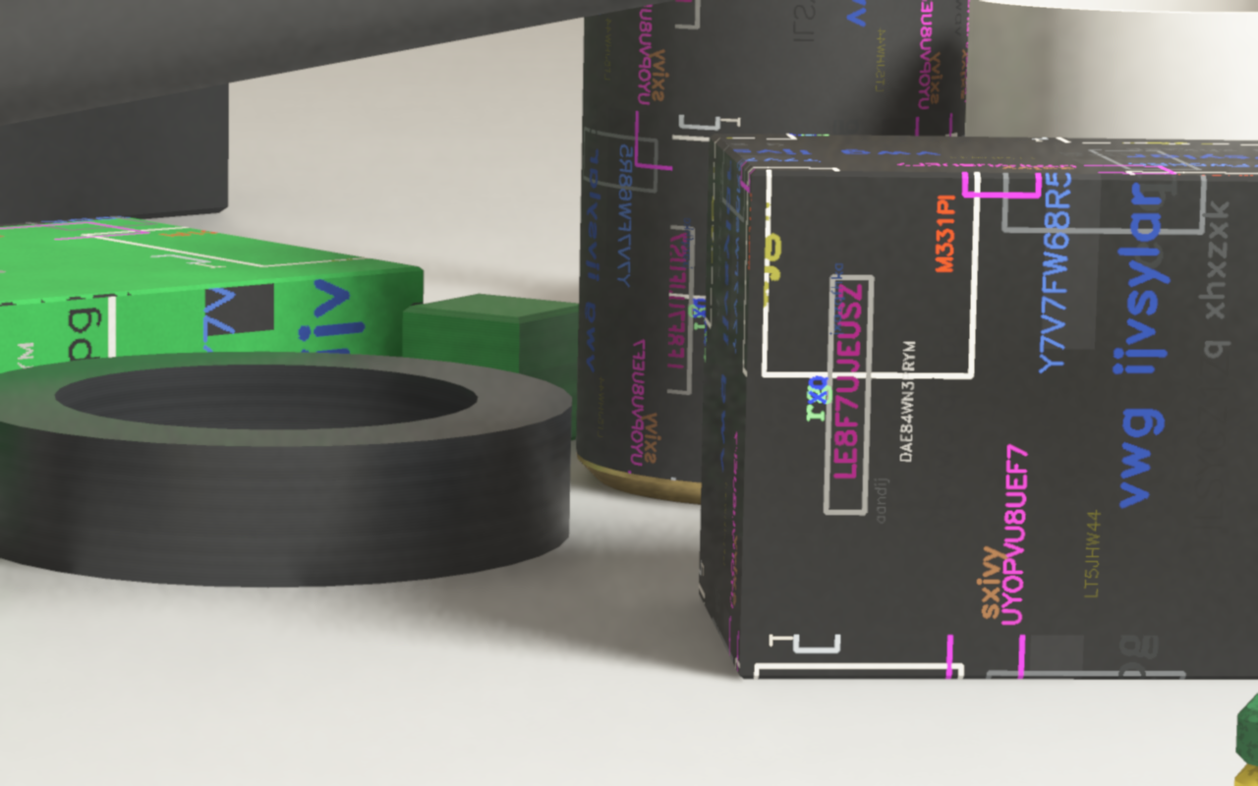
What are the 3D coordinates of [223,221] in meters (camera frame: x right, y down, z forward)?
(-0.121, -0.051, 1.214)

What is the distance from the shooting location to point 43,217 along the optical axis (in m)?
1.186

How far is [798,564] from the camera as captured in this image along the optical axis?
61.6 cm

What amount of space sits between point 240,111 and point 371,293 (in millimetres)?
776

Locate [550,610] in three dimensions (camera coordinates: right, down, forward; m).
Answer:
(-0.013, 0.036, 0.667)

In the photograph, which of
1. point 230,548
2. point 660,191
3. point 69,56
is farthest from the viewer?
point 660,191

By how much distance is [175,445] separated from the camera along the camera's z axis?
2.223 feet

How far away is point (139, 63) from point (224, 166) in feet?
2.126

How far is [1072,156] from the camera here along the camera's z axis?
0.639 m

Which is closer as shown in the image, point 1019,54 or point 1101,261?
point 1101,261

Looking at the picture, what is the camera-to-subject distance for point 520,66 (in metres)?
1.858

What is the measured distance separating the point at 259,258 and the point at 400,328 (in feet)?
0.112

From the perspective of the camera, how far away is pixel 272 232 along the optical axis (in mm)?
1189

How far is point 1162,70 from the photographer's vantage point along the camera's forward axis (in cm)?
70.3

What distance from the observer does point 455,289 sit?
1.070 meters

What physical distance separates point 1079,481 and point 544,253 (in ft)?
1.781

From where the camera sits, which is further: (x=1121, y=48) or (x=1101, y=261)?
(x=1121, y=48)

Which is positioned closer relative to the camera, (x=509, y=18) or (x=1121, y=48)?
(x=509, y=18)

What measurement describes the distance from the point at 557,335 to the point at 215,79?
0.773 feet

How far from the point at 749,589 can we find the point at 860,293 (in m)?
0.048

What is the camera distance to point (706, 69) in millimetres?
748

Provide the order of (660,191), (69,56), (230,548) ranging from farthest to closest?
(660,191)
(230,548)
(69,56)

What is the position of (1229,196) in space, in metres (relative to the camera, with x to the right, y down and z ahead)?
(0.091, -0.030, 0.613)
